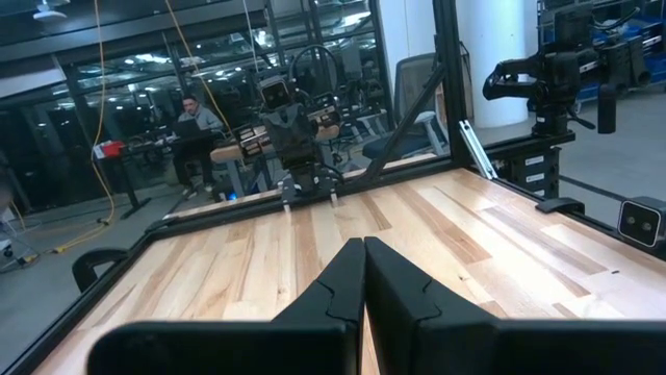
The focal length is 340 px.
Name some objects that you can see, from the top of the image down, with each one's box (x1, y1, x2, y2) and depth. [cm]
- white pillar: [466, 0, 528, 127]; 357.2 cm
- gray office chair: [362, 53, 447, 159]; 228.3 cm
- laptop: [173, 119, 205, 139]; 375.7 cm
- red box: [101, 141, 125, 157]; 388.8 cm
- wooden desk: [36, 170, 666, 375]; 46.2 cm
- black camera: [617, 197, 666, 250]; 37.2 cm

